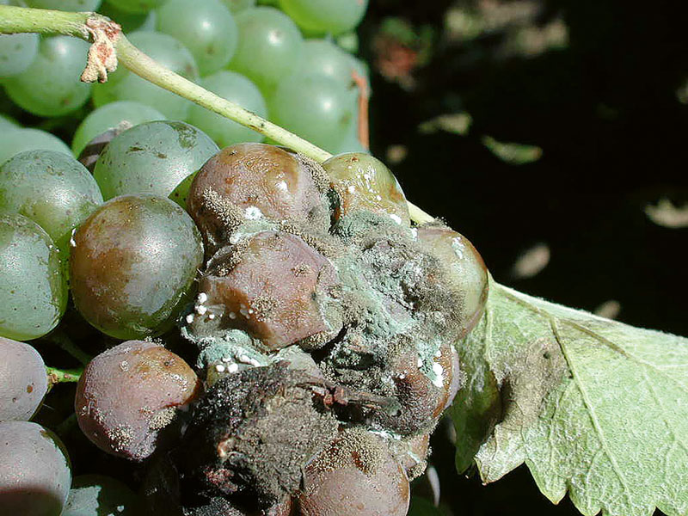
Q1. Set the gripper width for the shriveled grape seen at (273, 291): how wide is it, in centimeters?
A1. 1.4 cm

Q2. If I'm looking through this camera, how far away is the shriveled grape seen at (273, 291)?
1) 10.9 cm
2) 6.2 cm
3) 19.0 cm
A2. 1

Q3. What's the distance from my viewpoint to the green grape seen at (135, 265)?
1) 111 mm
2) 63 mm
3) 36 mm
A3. 1

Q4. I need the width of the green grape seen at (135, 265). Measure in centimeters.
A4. 1.3 cm

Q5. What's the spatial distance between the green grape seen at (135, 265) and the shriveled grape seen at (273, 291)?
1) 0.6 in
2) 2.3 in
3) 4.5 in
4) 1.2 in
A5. 1

